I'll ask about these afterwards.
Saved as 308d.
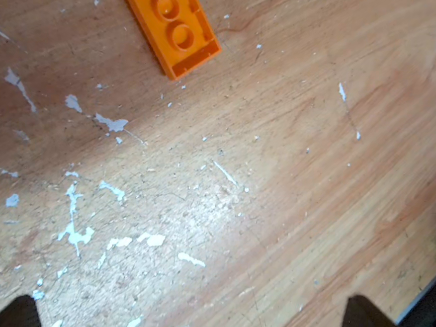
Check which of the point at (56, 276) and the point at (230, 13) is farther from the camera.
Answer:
The point at (230, 13).
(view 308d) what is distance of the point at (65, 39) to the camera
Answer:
About 15.4 cm.
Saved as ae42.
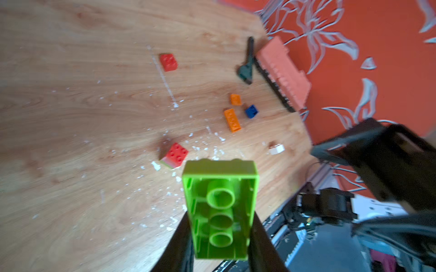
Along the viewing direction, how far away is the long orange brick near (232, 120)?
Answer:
Somewhere near 44.3 cm.
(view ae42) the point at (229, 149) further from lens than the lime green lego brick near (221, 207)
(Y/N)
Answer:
Y
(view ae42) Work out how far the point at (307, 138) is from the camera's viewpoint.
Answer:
Looks like 66.4 cm.
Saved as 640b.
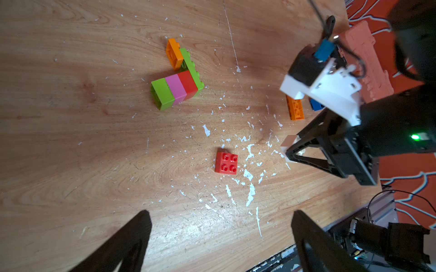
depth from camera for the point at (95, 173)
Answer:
Depth: 18.8 cm.
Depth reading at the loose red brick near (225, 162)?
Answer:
24.9 cm from the camera.
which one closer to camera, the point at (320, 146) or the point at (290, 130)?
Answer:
Going with the point at (320, 146).
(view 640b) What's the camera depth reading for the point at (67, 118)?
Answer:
It's roughly 18.4 cm from the lens.
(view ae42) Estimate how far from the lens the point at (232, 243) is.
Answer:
Estimated at 8.2 cm.
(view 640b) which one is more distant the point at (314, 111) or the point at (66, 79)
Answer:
The point at (314, 111) is deeper.
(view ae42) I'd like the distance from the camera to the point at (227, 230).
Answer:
It's roughly 7.5 cm from the lens.
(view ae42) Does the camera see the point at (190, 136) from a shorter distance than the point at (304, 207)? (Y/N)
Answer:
Y
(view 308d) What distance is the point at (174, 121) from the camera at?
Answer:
Estimated at 18.7 cm.
